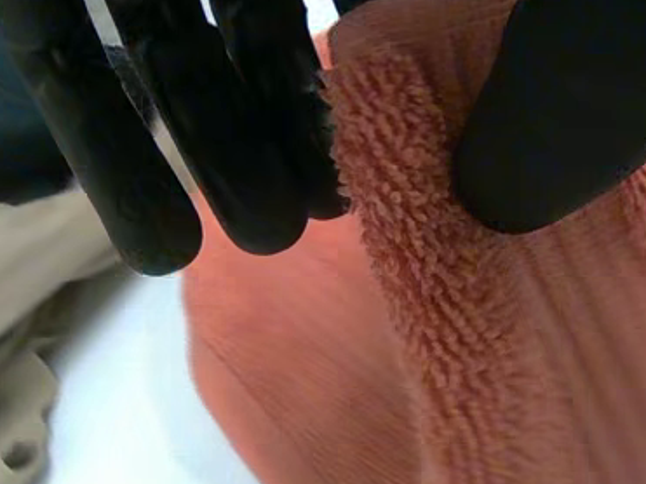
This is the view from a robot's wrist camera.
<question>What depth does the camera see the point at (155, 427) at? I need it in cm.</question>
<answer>about 26.3 cm</answer>
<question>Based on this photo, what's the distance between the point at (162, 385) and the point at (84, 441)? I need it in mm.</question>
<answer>about 41 mm</answer>
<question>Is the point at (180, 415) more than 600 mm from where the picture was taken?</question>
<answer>no</answer>
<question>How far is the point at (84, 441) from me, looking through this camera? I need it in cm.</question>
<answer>about 28.0 cm</answer>
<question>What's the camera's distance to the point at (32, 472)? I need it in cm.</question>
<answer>about 27.5 cm</answer>
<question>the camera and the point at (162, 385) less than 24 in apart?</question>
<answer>yes</answer>
